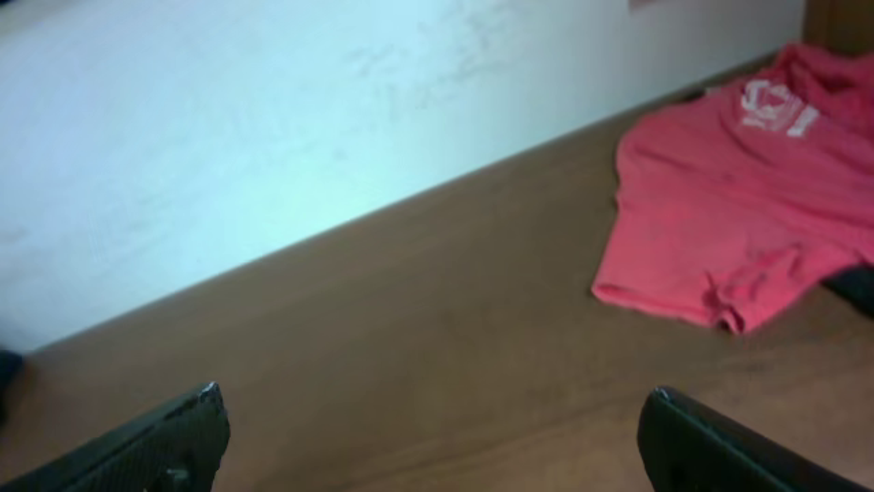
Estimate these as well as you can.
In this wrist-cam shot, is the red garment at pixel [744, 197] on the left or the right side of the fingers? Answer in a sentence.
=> With respect to the fingers, the red garment at pixel [744, 197] is located on the right.
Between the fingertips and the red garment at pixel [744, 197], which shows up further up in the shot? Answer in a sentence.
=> In the shot, the red garment at pixel [744, 197] appears further up.
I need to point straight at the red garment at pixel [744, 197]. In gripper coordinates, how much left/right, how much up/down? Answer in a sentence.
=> To line the gripper up with the red garment at pixel [744, 197] in its own frame, it should move 27.9 centimetres right and 5.5 centimetres down.
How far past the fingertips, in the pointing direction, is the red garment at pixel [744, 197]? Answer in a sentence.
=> The gripper's remaining advance to be level with the red garment at pixel [744, 197] is 30.9 centimetres.
